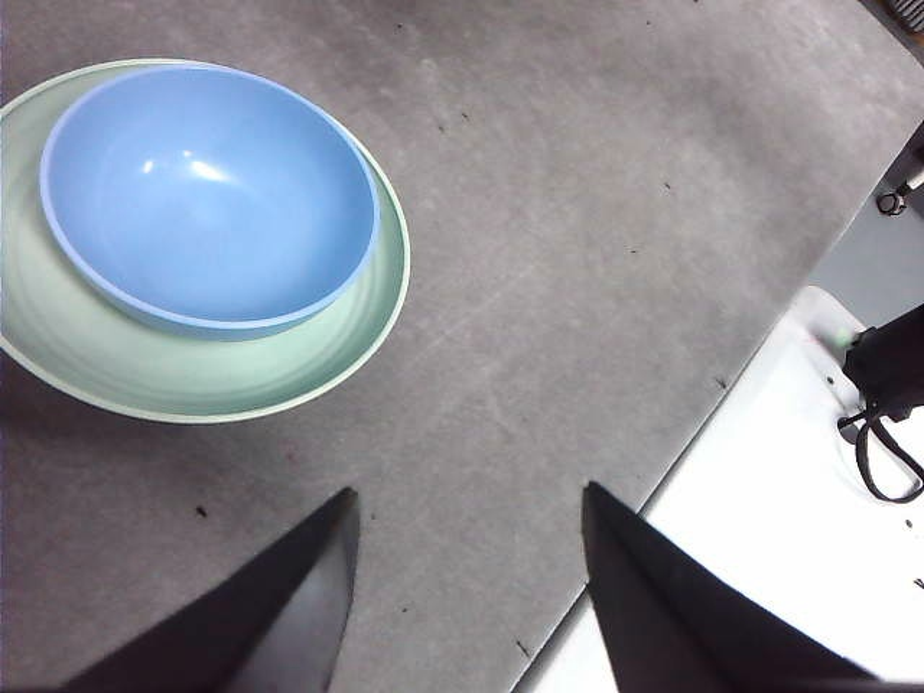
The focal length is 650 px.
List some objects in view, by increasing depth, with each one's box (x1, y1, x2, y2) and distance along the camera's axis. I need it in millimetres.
1. light green plate: [0, 59, 410, 423]; 287 mm
2. blue bowl: [40, 65, 378, 339]; 339 mm

